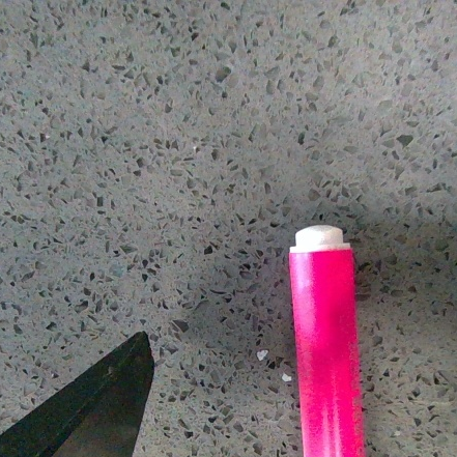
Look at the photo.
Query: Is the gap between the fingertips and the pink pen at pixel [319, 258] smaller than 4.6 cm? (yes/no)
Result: Yes
